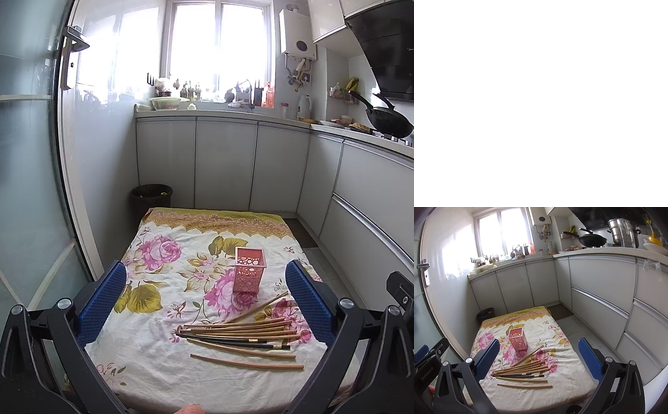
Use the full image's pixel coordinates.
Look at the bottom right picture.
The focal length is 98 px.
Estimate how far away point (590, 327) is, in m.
0.92
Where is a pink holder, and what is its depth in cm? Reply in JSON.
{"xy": [517, 341], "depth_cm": 47.1}
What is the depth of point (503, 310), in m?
1.38
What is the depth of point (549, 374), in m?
0.35
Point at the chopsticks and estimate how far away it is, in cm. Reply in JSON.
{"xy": [522, 370], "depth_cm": 38.7}
